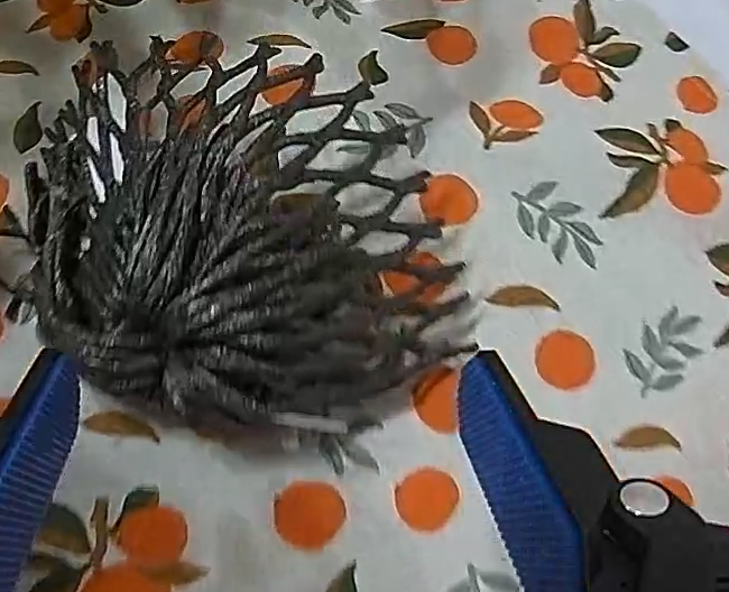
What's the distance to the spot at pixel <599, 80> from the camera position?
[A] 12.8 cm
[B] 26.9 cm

B

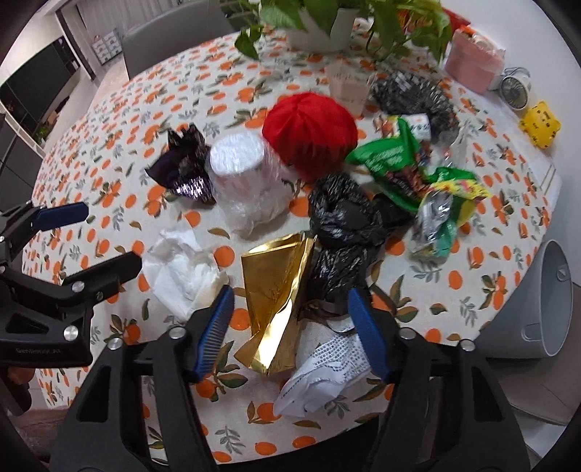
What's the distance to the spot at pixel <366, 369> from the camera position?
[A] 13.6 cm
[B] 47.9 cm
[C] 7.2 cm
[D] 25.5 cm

A

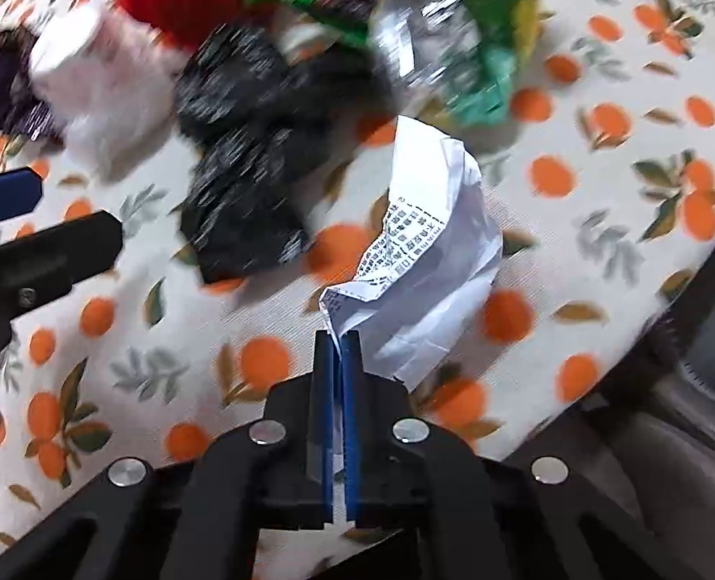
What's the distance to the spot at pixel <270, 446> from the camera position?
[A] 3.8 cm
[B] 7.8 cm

B

